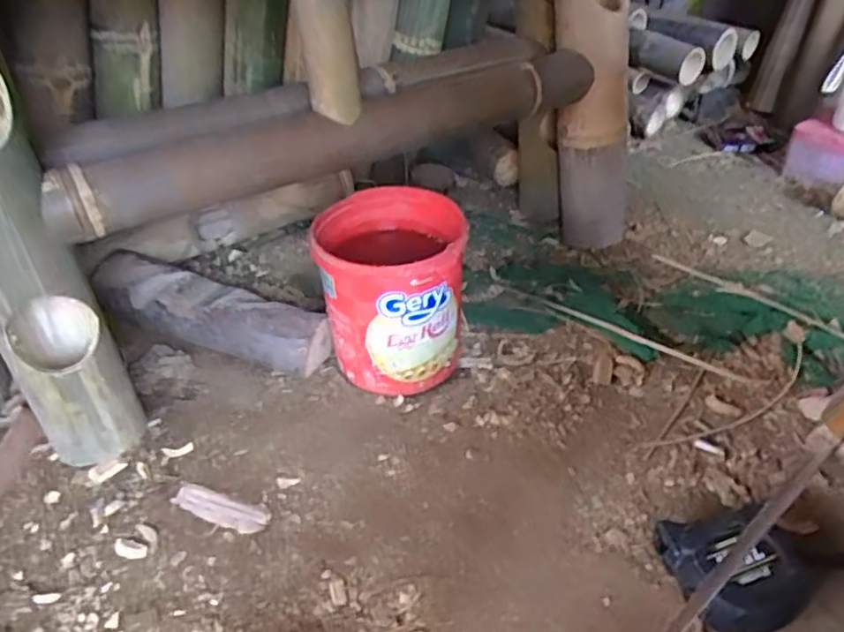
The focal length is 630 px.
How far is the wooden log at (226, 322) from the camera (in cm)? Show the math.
Opposite edges: (91, 277), (331, 352)
True size ≈ 26.9 cm
Size in pixels = √((331 − 91)² + (352 − 277)²) = 251 px
Distance from the camera = focal length × true size / size in pixels = 630 × 26.9 / 251 = 67.5 cm
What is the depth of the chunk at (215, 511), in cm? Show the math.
Opposite edges: (174, 495), (268, 524)
True size ≈ 8.2 cm
Size in pixels = √((268 − 174)² + (524 − 495)²) = 98 px
Distance from the camera = focal length × true size / size in pixels = 630 × 8.2 / 98 = 52.7 cm
